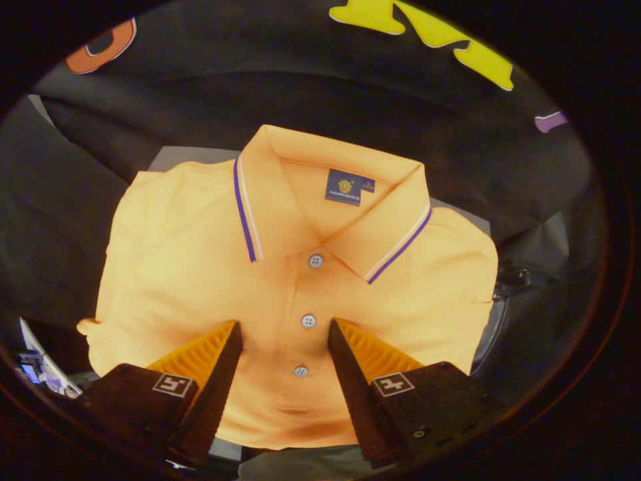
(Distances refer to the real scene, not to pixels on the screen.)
Input: Point (358, 299) and point (208, 170): distance? Tell me briefly.
Output: Estimated: 15.3 cm.
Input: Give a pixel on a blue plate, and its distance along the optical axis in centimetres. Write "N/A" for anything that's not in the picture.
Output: N/A
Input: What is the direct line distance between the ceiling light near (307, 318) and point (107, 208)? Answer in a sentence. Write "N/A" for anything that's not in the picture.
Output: N/A
Input: Determine the distance from point (300, 216) to point (245, 334). Tell me briefly.
Output: Somewhere around 9.4 cm.
Input: distance from camera to the folded orange polo shirt near (175, 267)? Answer in a sentence. Write "N/A" for anything that's not in the picture.
Output: I'd say 11.9 cm.
